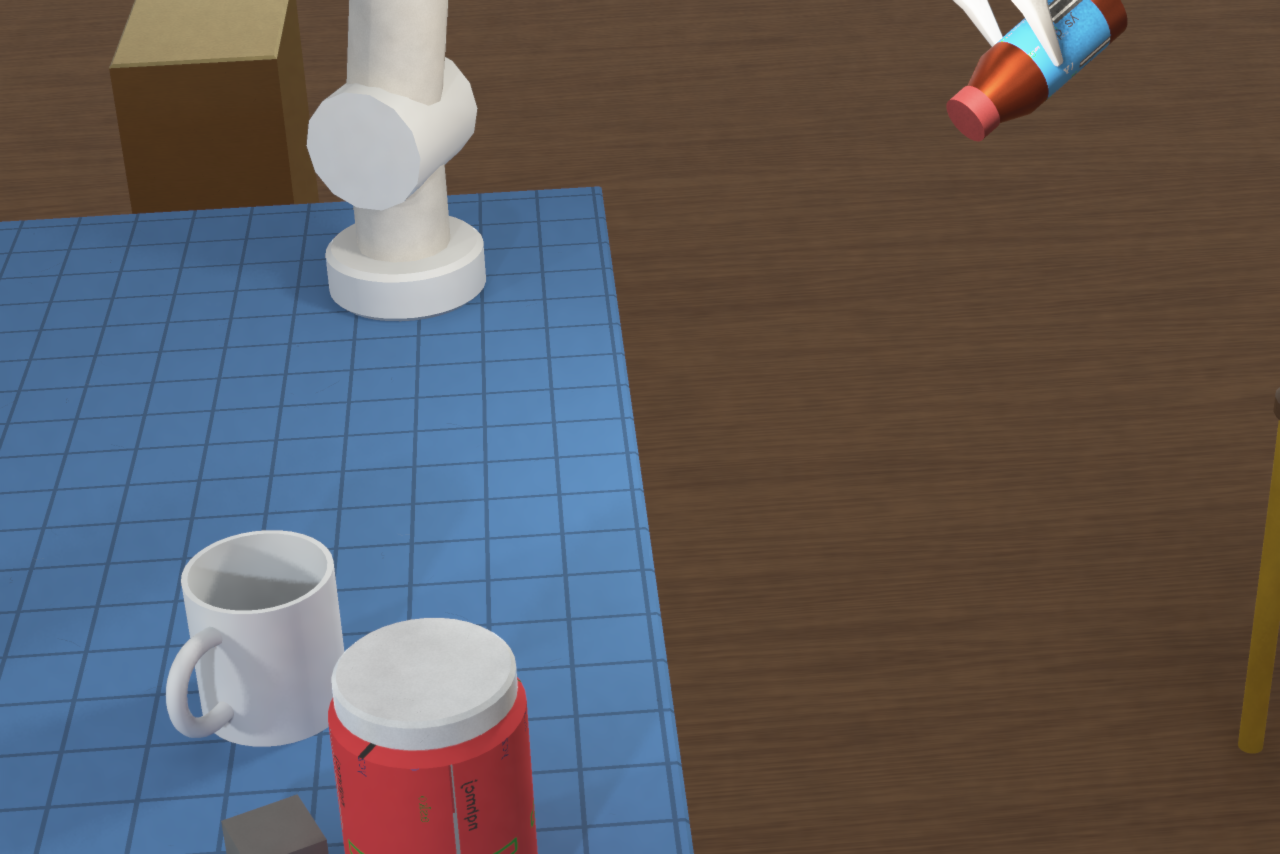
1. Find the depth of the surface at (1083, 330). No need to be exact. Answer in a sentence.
That's 3473 mm.
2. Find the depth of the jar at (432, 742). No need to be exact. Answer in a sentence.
That's 910 mm.
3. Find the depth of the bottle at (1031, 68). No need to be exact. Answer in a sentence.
That's 1280 mm.
